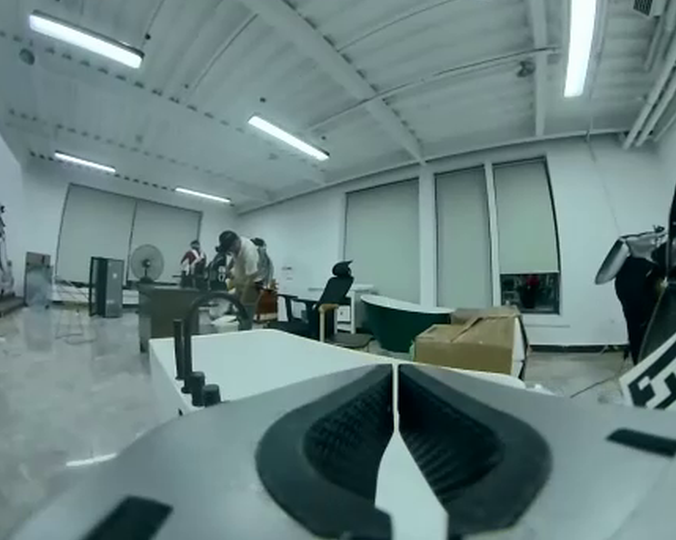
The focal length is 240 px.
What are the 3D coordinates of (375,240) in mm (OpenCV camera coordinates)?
(623, -498, 3907)

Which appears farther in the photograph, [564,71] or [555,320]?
[555,320]

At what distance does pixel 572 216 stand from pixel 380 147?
2881 mm

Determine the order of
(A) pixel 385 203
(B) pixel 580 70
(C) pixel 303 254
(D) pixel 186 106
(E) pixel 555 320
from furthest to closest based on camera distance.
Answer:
(C) pixel 303 254 > (A) pixel 385 203 > (D) pixel 186 106 > (E) pixel 555 320 > (B) pixel 580 70

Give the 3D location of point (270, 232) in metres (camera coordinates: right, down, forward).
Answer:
(-1.618, -0.871, 5.636)

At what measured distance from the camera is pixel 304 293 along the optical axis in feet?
15.257

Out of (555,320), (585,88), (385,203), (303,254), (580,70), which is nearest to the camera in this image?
(580,70)

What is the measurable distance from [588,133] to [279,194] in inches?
224.92

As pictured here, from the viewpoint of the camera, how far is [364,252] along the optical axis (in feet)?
13.252

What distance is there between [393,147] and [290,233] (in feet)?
9.322

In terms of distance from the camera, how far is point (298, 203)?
16.655ft

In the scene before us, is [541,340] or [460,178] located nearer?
[541,340]

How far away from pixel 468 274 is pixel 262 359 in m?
2.879

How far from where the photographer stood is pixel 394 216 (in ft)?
12.123

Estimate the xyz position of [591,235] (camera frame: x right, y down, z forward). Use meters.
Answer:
(2.975, -0.343, 1.811)

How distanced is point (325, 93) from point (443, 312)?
2842mm

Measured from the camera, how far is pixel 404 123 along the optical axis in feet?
8.703

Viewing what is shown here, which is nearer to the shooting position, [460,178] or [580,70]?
[580,70]

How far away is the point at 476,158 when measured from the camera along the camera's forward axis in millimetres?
2797

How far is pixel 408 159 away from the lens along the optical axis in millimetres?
3276

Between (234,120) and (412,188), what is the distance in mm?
2819

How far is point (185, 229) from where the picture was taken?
4.971 meters

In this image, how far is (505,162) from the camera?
8.387ft
